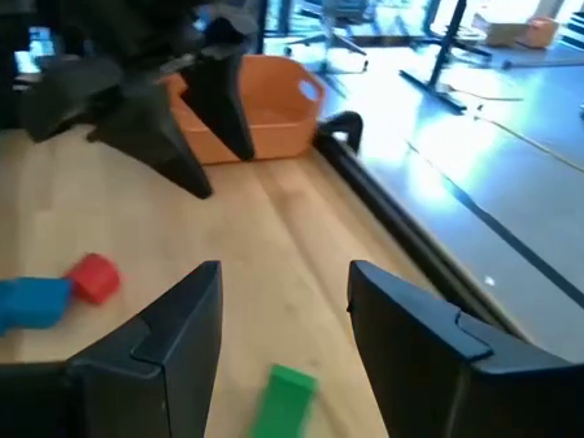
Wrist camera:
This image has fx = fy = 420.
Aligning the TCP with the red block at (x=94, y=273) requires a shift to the left.
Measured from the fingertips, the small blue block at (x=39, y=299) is 24.0 centimetres away.
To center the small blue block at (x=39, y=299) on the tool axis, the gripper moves 15.5 centimetres left and 10.4 centimetres down.
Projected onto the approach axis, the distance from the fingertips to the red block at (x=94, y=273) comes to 17.9 centimetres.
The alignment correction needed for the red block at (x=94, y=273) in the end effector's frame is 12.7 centimetres left and 10.1 centimetres down.
